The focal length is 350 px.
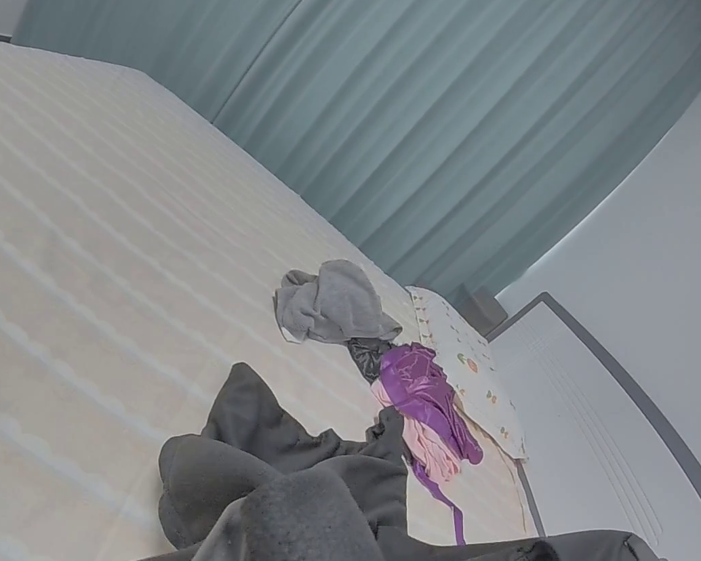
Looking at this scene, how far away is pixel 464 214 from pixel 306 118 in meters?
0.89

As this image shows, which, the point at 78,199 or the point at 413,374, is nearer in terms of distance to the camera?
the point at 78,199

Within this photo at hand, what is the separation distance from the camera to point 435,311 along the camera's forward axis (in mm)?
1305

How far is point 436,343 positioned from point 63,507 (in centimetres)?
104.4

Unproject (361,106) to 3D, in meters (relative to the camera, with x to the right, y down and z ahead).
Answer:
(0.071, -0.803, 1.579)

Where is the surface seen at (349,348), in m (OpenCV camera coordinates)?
(0.000, 0.136, 0.704)

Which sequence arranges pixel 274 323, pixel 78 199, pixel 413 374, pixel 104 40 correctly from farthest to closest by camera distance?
pixel 104 40 > pixel 413 374 > pixel 274 323 > pixel 78 199

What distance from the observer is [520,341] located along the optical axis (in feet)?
4.65

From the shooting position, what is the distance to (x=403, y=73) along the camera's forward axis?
4.976 feet

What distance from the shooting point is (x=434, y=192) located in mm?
1713

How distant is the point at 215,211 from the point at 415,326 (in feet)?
2.57

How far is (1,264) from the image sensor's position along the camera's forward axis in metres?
0.24

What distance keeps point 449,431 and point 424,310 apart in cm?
73.0

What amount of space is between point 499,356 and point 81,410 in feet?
4.92

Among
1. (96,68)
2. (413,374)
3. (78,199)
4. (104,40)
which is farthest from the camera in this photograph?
(104,40)

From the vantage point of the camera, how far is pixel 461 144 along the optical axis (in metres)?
1.62

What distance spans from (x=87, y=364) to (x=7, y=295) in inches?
4.26

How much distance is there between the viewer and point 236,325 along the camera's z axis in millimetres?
478

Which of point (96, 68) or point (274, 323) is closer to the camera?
point (274, 323)

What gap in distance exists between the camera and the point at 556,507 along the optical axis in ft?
2.59

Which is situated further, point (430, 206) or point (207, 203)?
point (430, 206)

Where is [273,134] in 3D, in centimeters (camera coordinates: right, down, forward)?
(-34.8, -71.4, 162.5)

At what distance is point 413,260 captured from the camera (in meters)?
1.85
